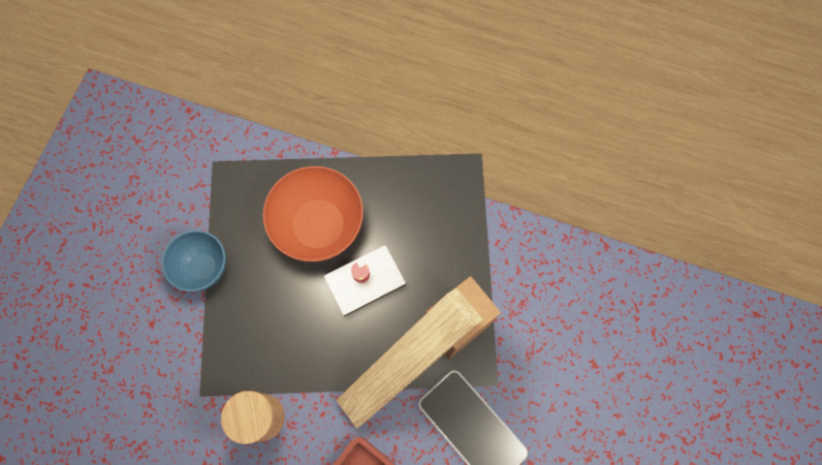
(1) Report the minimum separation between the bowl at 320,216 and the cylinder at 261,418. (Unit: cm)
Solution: 17.7
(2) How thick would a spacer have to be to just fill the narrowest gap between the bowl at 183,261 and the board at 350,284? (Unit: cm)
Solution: 13.3
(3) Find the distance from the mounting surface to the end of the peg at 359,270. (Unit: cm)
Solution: 2.3
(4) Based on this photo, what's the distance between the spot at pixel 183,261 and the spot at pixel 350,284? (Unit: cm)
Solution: 23.6
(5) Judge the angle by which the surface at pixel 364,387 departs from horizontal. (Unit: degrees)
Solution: 45
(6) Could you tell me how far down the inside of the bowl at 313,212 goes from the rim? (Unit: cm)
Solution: 5.2
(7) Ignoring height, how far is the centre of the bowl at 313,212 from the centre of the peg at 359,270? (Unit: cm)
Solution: 9.9
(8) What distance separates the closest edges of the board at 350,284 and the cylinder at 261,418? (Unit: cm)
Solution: 13.9
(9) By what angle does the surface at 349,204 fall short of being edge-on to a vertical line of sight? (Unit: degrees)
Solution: 37
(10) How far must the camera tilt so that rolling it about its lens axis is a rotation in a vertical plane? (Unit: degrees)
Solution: 74
